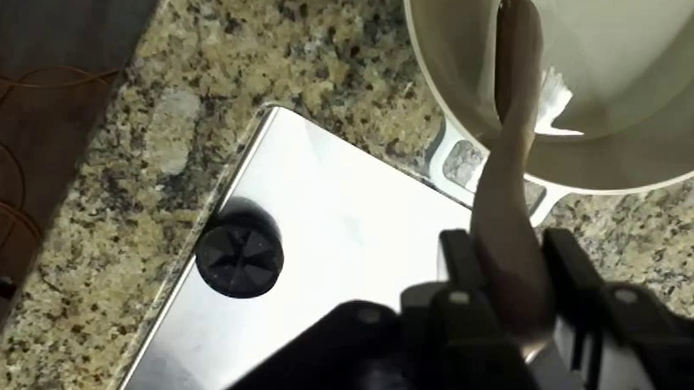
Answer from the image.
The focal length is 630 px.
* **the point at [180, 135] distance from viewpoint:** 17.6 inches
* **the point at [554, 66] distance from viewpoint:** 16.8 inches
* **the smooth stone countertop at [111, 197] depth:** 18.1 inches
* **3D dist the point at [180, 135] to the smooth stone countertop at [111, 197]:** 2.7 inches
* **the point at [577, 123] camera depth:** 17.0 inches
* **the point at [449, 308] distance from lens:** 4.8 inches
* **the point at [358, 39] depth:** 17.0 inches
